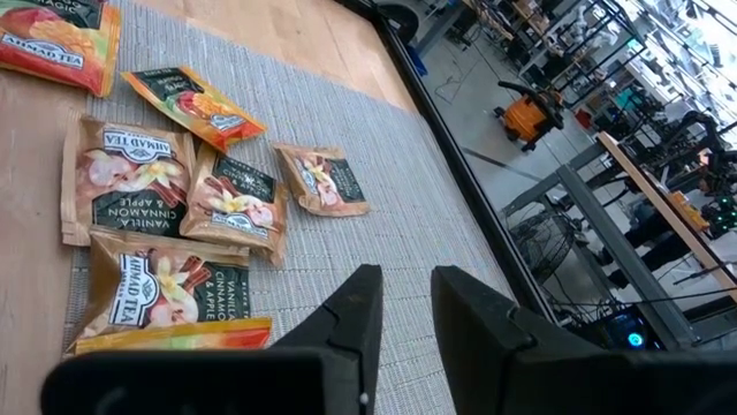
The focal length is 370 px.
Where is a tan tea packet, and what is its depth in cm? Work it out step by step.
Position in the image: (236, 214)
Opposite edges: (190, 189), (286, 219)
Apparent span = √((286 − 190)² + (219 − 189)²) = 101 px
Real span ≈ 6.1 cm
Distance = focal length × real span ÷ apparent span = 370 × 6.1 ÷ 101 = 22.3 cm
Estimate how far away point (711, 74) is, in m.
3.845
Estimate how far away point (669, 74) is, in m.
4.009
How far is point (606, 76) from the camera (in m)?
4.180
